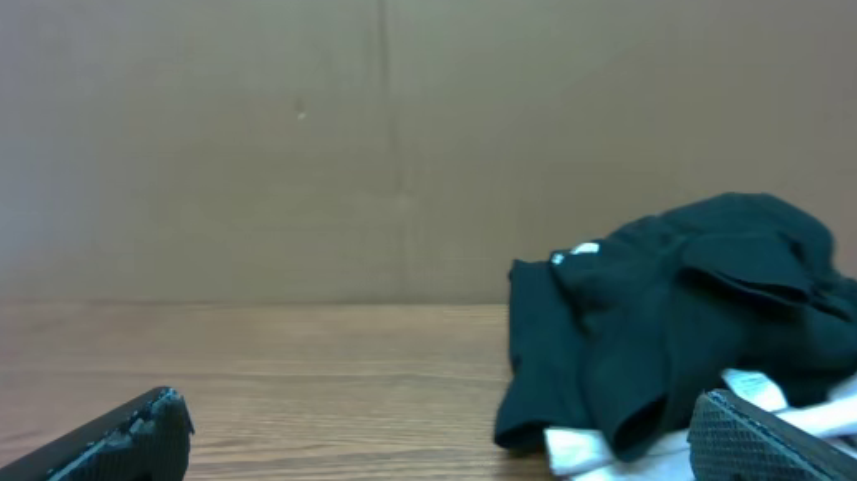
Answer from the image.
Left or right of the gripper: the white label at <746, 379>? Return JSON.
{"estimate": "right"}
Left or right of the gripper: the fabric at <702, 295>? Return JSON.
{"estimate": "right"}
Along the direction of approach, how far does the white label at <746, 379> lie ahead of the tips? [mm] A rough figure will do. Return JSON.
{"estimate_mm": 184}
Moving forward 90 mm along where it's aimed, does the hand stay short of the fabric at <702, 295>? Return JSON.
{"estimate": true}
